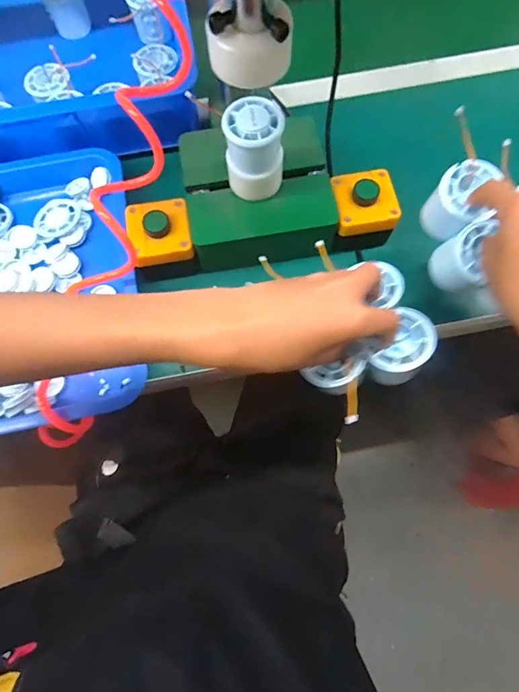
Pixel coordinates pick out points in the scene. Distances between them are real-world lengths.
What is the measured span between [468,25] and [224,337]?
28.32 inches

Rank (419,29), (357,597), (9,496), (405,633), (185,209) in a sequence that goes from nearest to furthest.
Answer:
(185,209)
(419,29)
(9,496)
(405,633)
(357,597)

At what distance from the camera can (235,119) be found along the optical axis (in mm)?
366

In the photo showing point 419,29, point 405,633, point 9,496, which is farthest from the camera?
point 405,633

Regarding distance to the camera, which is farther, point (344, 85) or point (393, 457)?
point (393, 457)

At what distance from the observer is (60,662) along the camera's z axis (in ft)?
0.717

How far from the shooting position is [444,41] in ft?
2.114

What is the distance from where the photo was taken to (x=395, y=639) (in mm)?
907

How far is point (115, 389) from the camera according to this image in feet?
1.404

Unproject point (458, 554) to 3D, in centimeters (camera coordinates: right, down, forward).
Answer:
(45.3, 47.4, 89.6)

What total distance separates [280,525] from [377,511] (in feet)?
2.386

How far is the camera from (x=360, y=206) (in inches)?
17.07

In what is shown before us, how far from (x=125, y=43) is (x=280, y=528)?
0.699 m

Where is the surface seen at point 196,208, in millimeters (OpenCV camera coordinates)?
(-70, -152, 437)

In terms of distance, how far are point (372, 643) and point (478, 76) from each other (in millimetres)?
1147

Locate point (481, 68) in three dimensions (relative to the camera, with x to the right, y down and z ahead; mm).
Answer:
(320, -400, 568)

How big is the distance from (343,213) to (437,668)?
93.8 cm

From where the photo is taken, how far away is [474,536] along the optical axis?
34.81 inches

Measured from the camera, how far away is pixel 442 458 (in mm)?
1004

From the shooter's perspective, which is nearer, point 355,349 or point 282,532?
point 355,349

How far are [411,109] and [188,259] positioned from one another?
1.278 feet

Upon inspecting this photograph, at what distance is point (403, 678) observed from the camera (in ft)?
2.796

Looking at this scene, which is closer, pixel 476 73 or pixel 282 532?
pixel 282 532
